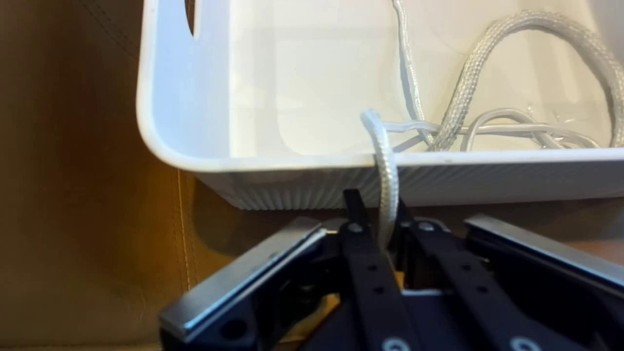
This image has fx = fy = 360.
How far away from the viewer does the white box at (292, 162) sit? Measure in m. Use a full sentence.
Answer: From where the picture was taken, the white box at (292, 162) is about 0.148 metres away.
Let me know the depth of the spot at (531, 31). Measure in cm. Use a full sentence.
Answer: In camera coordinates, the spot at (531, 31) has a depth of 34.6 centimetres.
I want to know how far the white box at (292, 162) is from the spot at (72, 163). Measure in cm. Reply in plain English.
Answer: Straight-line distance, the white box at (292, 162) to the spot at (72, 163): 10.6 centimetres.
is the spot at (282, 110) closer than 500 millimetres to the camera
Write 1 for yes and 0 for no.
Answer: 1
